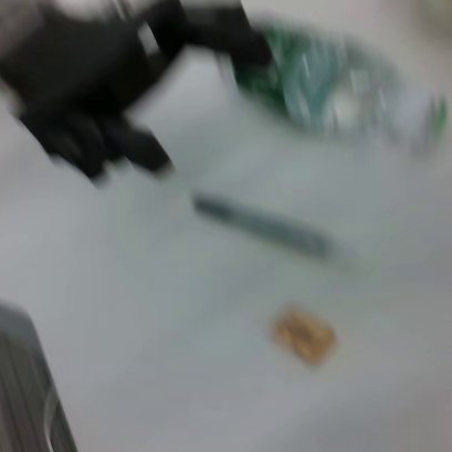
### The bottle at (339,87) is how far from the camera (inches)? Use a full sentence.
The camera sees the bottle at (339,87) at a depth of 15.3 inches.

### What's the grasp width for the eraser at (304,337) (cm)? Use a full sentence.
The width of the eraser at (304,337) is 2.3 centimetres.

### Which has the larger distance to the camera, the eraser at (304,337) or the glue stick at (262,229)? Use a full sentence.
Between the glue stick at (262,229) and the eraser at (304,337), the one that lies farther from the camera is the glue stick.

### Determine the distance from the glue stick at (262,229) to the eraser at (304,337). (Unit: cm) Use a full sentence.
The real-world distance between the glue stick at (262,229) and the eraser at (304,337) is approximately 8.9 centimetres.

